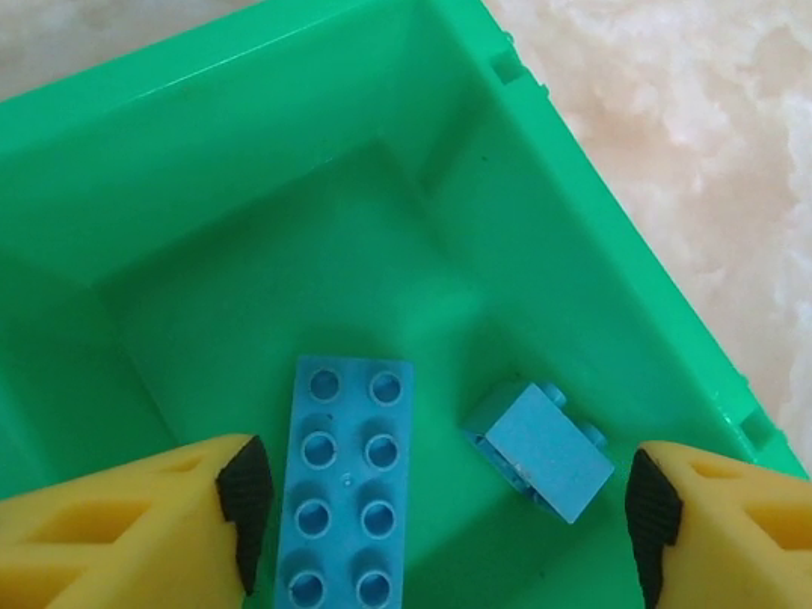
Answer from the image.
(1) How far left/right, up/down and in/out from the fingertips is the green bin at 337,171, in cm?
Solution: left: 3.5 cm / up: 1.2 cm / forward: 11.3 cm
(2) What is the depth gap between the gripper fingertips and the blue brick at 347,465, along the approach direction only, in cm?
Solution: 4.3 cm
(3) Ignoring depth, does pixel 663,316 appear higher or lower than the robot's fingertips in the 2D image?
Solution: higher
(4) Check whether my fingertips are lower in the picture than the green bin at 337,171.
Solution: yes
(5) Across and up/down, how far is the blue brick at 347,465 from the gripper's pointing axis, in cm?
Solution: left: 2.5 cm / down: 4.3 cm
